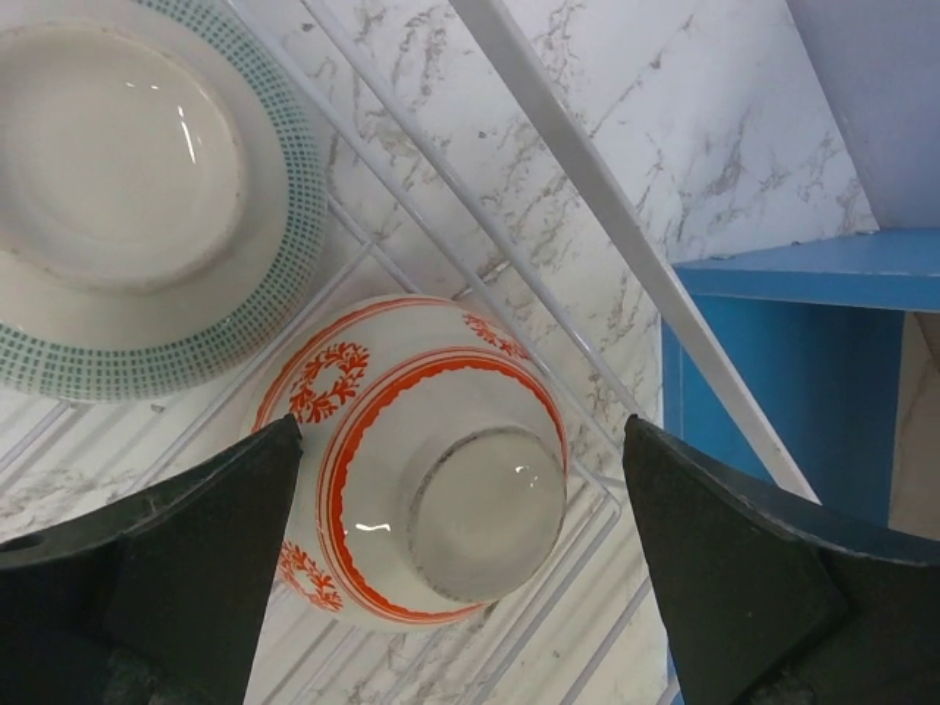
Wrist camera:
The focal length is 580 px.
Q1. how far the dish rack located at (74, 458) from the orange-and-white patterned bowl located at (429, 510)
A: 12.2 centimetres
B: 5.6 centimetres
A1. A

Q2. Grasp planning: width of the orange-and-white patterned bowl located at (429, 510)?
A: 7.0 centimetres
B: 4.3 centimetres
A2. A

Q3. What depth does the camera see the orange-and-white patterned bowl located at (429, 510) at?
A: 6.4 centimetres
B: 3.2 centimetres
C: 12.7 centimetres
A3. C

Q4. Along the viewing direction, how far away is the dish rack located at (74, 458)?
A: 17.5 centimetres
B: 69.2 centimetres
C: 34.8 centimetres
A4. A

